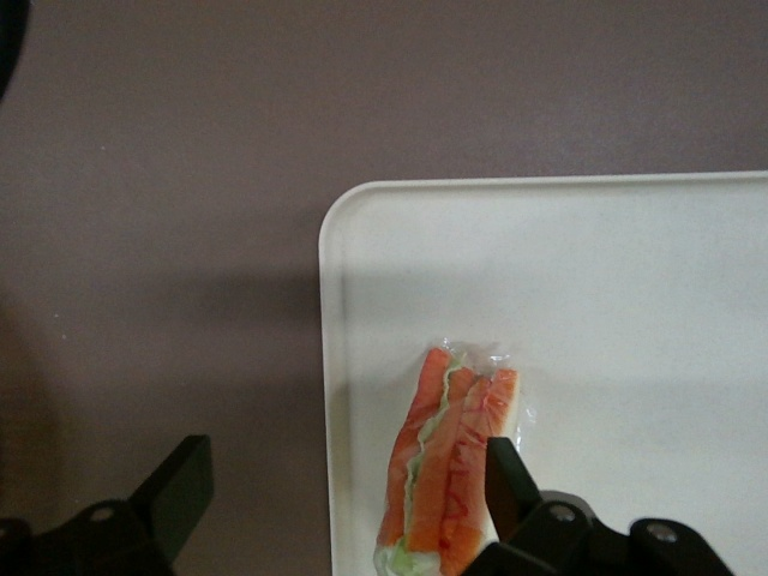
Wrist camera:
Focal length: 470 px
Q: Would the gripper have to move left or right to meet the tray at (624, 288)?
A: Right.
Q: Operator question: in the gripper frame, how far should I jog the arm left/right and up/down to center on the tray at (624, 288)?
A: Right by 14 cm, up by 4 cm.
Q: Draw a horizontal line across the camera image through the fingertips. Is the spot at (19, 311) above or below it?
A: Above.
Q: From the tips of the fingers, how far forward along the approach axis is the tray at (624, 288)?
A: 9 cm.
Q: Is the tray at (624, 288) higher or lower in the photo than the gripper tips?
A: Higher.
